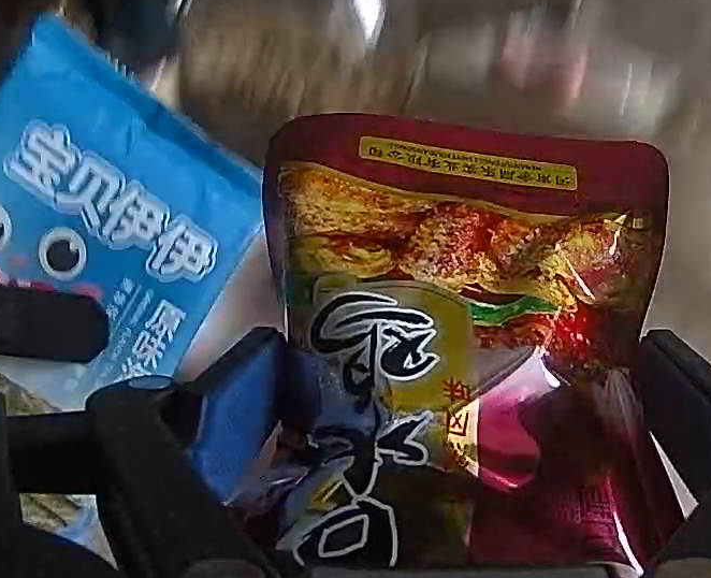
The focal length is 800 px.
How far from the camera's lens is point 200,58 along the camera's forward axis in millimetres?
856

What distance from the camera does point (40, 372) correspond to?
0.691 feet

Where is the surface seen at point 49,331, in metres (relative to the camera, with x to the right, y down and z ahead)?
(-0.081, 0.013, 0.200)

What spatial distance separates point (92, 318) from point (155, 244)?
0.03 metres

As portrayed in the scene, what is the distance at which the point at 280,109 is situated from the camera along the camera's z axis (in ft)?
2.65

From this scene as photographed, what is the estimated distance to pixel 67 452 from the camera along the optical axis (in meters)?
0.09

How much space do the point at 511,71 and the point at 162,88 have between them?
41.0 cm

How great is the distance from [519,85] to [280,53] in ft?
1.29

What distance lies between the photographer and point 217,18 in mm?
853

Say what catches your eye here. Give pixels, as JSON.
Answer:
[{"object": "dark red snack pouch", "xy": [466, 277]}]

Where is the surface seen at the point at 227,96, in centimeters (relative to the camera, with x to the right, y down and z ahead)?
(-13.8, -20.0, 82.1)

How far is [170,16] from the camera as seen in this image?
86.6 cm

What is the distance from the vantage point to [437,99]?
21.55 inches

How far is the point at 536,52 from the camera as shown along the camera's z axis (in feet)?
1.79
